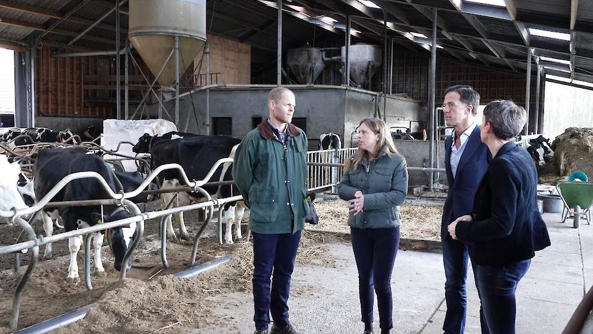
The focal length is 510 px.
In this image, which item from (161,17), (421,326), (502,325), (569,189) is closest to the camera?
(502,325)

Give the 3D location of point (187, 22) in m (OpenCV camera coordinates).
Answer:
(-3.24, -4.30, 15.24)

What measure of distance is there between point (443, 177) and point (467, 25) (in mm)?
4699

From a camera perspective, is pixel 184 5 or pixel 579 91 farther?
pixel 579 91

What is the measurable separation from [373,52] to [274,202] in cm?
2480

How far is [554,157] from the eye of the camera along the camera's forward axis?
15.8 m

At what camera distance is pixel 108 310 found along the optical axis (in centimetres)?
398

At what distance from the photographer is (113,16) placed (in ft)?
82.8

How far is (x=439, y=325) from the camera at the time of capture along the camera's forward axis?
13.3ft

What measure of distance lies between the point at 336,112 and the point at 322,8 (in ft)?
19.5

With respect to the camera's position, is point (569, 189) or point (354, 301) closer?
point (354, 301)

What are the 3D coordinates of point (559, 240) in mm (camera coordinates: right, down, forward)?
(3722, 1041, 7234)

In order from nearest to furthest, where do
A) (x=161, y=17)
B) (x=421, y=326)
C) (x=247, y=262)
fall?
(x=421, y=326) < (x=247, y=262) < (x=161, y=17)

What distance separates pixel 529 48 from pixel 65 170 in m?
14.4

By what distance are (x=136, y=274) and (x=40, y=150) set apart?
7.60ft

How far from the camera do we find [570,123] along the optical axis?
33.9m

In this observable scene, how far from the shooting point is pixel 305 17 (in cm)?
2652

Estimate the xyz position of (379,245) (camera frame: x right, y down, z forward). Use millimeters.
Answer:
(573, 544, 3545)

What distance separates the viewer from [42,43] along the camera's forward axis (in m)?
24.5

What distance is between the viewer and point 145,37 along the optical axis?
15.2 m

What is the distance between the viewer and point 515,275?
2.70 metres

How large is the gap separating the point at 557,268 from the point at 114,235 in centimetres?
482

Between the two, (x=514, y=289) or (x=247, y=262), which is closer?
(x=514, y=289)
